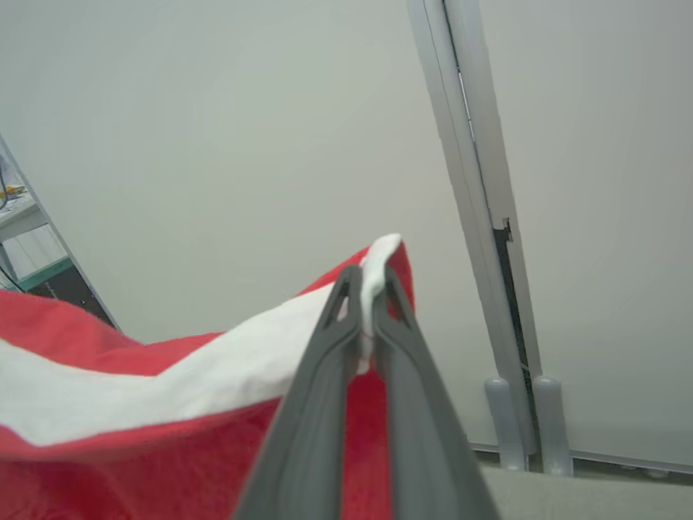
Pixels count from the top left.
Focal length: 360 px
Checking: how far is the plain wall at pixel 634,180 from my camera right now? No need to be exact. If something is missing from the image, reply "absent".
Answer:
36 cm.
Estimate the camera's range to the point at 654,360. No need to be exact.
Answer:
44 cm.
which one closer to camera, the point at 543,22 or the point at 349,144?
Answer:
The point at 543,22.
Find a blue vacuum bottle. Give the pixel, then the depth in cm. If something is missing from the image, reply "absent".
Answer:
absent
